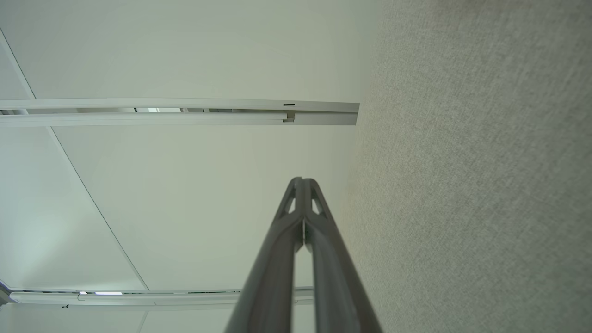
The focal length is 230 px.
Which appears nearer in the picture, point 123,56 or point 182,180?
point 123,56

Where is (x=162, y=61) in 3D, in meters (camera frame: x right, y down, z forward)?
(-0.314, -0.242, 0.534)

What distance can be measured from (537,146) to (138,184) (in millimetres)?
843

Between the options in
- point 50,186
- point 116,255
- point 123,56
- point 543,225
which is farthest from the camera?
point 116,255

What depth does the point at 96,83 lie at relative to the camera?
0.545 meters

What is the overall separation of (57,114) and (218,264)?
0.691 meters

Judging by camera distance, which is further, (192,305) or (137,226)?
(192,305)

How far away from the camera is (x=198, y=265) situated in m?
0.888

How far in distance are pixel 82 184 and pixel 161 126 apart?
1.110ft

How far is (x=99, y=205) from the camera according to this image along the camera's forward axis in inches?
28.48

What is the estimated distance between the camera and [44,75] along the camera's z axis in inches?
20.67

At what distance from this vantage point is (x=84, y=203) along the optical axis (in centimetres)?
71.6

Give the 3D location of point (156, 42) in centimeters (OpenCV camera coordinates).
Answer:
(-31.9, -28.0, 51.6)

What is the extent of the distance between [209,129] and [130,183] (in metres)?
0.319

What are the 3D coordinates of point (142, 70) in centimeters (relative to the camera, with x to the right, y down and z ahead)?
(-36.5, -22.5, 53.8)

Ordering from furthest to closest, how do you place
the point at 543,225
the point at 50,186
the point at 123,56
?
the point at 50,186, the point at 123,56, the point at 543,225

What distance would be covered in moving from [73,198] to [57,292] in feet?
2.045

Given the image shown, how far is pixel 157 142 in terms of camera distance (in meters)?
0.631

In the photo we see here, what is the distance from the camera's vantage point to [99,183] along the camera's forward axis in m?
0.684

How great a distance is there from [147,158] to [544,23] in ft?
2.549

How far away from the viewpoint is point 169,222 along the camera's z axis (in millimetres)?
774

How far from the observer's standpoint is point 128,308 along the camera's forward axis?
95.6 cm

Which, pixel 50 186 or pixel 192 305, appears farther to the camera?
pixel 192 305
